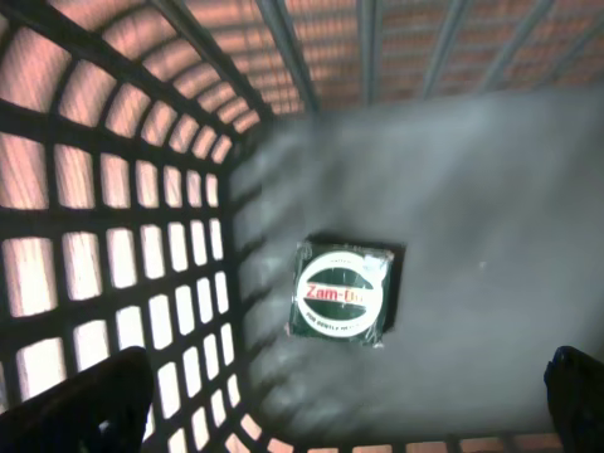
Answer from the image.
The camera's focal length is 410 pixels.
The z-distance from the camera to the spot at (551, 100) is ten inches.
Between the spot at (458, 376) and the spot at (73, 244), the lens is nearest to the spot at (73, 244).
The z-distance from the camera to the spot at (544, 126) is ten inches.
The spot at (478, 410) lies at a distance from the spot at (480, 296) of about three inches.
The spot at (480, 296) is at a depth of eleven inches.
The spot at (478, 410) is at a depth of eleven inches.
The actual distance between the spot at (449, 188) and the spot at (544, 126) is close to three inches.
